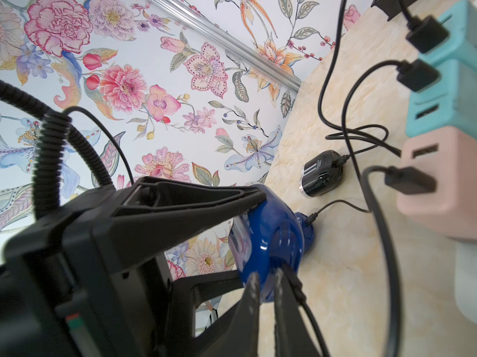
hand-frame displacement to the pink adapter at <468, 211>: 82 mm to the right; 38 mm up; 4 mm forward
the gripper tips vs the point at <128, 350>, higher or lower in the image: higher
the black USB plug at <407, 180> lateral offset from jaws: 60 mm to the right
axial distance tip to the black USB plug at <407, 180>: 13 mm
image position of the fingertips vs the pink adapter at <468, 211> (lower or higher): lower
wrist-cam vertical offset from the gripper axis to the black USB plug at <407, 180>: 46 mm up
